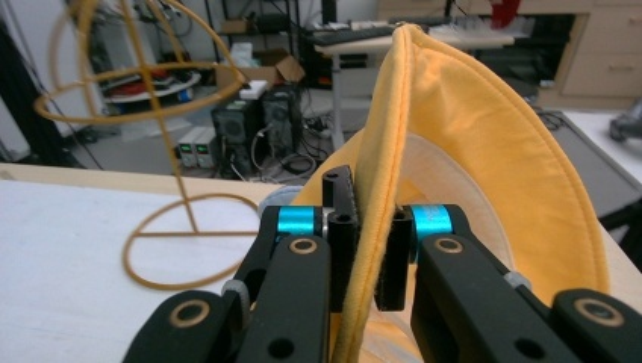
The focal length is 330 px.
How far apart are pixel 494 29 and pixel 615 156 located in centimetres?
101.9

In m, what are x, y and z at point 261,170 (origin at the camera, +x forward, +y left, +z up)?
(1.738, 0.317, 0.056)

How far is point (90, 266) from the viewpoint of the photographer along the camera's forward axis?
349mm

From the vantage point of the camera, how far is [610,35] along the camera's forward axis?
2071mm

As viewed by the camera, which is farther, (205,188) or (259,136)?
(259,136)

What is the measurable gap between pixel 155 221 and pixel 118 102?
2.540m

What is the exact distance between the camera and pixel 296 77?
268.2 centimetres

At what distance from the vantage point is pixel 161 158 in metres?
1.911

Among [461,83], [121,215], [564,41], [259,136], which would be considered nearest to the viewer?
[461,83]

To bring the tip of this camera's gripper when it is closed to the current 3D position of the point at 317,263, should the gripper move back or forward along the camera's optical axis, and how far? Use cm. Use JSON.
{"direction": "back", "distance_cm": 4.8}

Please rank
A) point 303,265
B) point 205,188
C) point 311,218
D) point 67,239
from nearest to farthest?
point 303,265 < point 311,218 < point 67,239 < point 205,188

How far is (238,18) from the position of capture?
2.945m

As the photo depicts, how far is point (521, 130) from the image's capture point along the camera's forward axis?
156mm

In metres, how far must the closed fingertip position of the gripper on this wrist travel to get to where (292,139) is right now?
1.752

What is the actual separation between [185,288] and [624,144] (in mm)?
2341

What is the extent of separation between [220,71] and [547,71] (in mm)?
2386

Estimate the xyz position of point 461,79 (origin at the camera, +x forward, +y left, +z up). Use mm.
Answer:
(149, -64, 46)

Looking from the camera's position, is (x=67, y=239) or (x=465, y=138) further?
(x=67, y=239)

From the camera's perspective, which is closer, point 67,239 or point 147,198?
point 67,239

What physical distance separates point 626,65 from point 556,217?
9.302 feet

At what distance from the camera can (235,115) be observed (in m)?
1.538

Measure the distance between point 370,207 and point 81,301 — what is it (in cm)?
35.2

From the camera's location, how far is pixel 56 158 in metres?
1.249

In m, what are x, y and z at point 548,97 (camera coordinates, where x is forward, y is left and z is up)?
(2.352, -1.639, 0.601)

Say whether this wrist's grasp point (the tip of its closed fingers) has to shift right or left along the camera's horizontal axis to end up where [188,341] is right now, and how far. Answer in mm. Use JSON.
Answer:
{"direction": "left", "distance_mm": 28}

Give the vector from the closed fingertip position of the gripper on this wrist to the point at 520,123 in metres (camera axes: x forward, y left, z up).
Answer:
(0.042, -0.085, 0.034)

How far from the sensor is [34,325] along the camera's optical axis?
0.292 m
